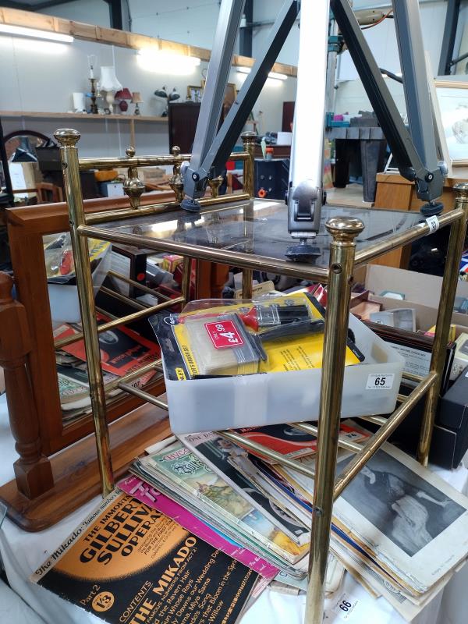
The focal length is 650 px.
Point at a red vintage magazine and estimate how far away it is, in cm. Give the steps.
Location: (294, 439)
Opposite edges: (238, 442), (367, 434)
Size in the image = √((367 − 238)² + (442 − 434)²) = 129 px
True size ≈ 19.8 cm
Depth = focal length × true size / size in the image = 650 × 19.8 / 129 = 99.8 cm
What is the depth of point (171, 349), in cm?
85.2
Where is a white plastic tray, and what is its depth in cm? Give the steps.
Location: (286, 391)
Opposite edges: (169, 413), (401, 370)
Size in the image = √((401 − 169)² + (413 − 370)²) = 236 px
True size ≈ 30.1 cm
Depth = focal length × true size / size in the image = 650 × 30.1 / 236 = 82.9 cm
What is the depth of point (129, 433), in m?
1.074
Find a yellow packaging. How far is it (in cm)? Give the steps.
Location: (273, 350)
Opposite edges: (176, 339), (357, 349)
Size in the image = √((357 − 176)² + (349 − 339)²) = 181 px
True size ≈ 23.8 cm
Depth = focal length × true size / size in the image = 650 × 23.8 / 181 = 85.5 cm
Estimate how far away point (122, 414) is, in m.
1.101
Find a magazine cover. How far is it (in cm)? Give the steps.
Location: (227, 526)
Opposite edges: (132, 466), (305, 571)
Size in the image = √((305 − 132)² + (571 − 466)²) = 202 px
True size ≈ 27.3 cm
Depth = focal length × true size / size in the image = 650 × 27.3 / 202 = 87.8 cm
